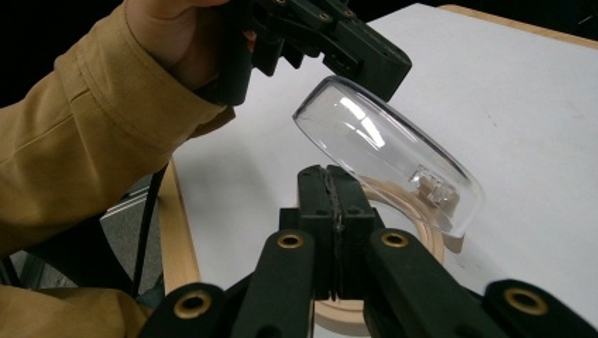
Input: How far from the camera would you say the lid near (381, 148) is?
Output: Roughly 4.5 in
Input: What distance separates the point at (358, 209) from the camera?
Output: Roughly 3.2 in
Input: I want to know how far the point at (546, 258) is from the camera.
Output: Roughly 8.2 in
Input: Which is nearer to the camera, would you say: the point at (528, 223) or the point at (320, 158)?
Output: The point at (528, 223)
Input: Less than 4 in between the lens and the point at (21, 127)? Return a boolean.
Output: False
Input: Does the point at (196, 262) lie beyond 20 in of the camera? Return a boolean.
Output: False
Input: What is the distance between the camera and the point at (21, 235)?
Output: Roughly 10.6 in
